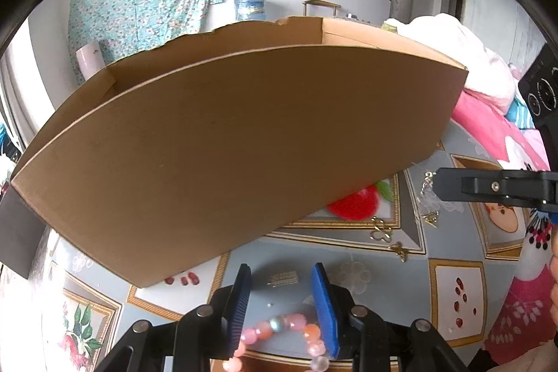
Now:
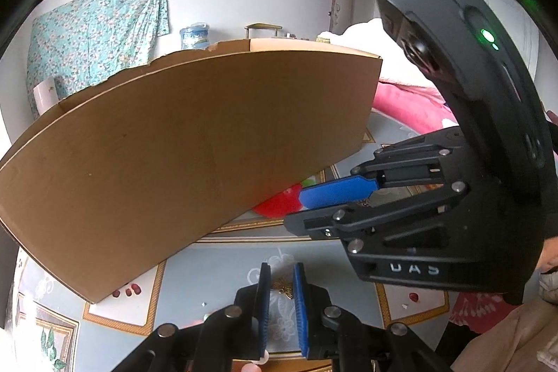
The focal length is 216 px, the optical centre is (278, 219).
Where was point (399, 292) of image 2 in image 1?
[448, 315]
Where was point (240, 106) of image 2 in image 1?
[346, 104]
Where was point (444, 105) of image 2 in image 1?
[505, 117]
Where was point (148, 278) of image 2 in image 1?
[208, 268]
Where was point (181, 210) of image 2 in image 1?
[260, 206]
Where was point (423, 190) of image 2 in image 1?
[482, 209]
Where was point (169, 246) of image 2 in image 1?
[237, 238]
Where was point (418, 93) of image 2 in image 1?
[481, 100]
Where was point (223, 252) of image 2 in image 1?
[294, 251]
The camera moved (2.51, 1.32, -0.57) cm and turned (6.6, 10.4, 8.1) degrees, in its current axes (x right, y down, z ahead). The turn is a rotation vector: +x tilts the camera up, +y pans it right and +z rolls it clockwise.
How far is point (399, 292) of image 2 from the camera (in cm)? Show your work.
Same point in image 1: (448, 315)
Lens distortion: too large to triangulate
Depth by eye ≈ 11.5 cm
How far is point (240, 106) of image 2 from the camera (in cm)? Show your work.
Same point in image 1: (346, 104)
Lens distortion: too large to triangulate
Depth by eye ≈ 9.2 cm
